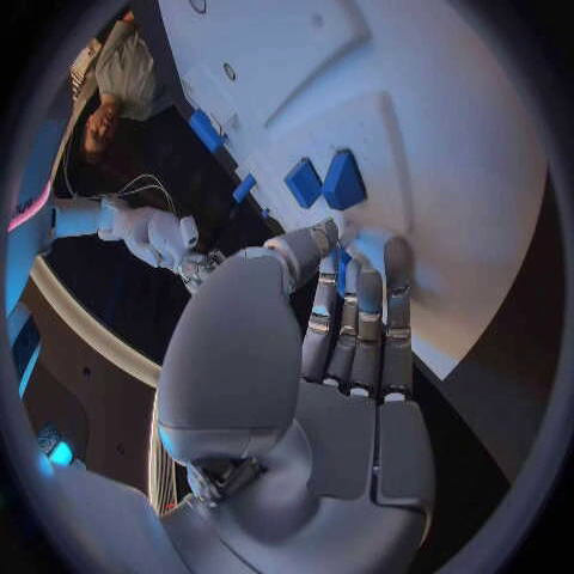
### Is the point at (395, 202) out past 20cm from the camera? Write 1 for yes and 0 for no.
0

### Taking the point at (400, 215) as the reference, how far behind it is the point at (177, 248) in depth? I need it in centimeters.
25.7cm

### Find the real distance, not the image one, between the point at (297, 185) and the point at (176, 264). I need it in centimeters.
36.9cm

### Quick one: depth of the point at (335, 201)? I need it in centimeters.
7.1cm

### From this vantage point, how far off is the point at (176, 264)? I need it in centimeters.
33.7cm

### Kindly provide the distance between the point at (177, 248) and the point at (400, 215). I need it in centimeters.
40.9cm

